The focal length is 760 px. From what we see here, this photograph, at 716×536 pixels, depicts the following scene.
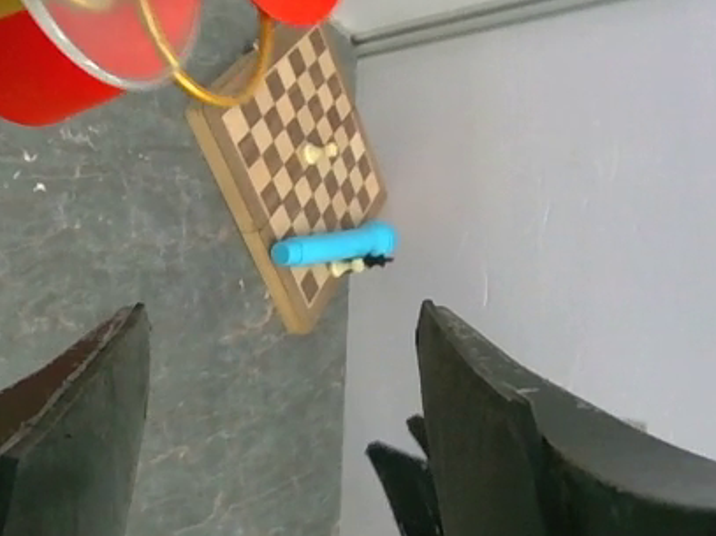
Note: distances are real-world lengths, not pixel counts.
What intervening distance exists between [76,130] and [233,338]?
10.63 inches

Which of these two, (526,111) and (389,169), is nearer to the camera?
(526,111)

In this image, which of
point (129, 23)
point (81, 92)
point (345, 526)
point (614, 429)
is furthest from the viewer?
point (345, 526)

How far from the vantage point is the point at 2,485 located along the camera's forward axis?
0.232ft

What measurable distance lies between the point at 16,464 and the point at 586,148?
3.062ft

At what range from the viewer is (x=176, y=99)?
713 mm

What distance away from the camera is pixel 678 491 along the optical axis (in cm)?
6.6

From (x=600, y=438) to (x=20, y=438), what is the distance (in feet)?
0.209

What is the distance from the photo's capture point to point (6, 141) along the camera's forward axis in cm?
53.7

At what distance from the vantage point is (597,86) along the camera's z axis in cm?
94.4

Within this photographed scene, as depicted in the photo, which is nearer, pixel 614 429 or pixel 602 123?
pixel 614 429

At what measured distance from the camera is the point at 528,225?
0.958 metres

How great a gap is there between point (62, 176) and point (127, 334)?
0.506m

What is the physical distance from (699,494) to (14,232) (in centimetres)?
55.5

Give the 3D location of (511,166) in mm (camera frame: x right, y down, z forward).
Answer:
(191, -130, 979)

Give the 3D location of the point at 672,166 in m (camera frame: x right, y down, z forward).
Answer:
(0.356, -0.118, 0.893)

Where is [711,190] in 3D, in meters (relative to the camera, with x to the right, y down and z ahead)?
(0.389, -0.087, 0.872)

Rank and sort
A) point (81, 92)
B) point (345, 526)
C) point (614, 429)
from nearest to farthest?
point (614, 429), point (81, 92), point (345, 526)

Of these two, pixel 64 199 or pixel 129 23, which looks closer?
pixel 129 23

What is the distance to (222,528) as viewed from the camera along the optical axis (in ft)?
2.422

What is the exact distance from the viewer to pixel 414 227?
1.027 metres

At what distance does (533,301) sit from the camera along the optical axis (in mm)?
941

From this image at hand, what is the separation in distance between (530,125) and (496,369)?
909 mm
